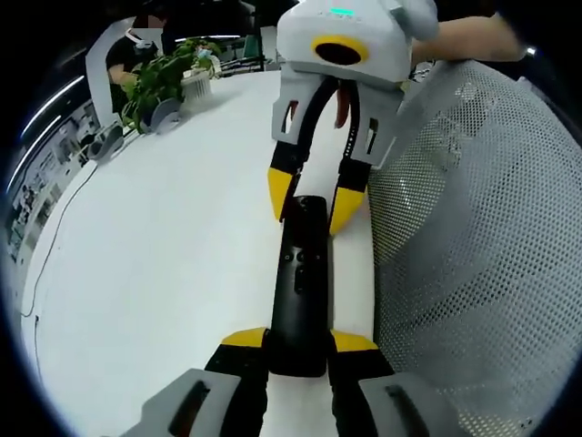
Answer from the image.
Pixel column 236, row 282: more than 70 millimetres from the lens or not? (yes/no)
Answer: Yes
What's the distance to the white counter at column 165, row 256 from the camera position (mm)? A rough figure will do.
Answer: 155 millimetres
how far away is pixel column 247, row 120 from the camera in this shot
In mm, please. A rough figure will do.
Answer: 333 millimetres
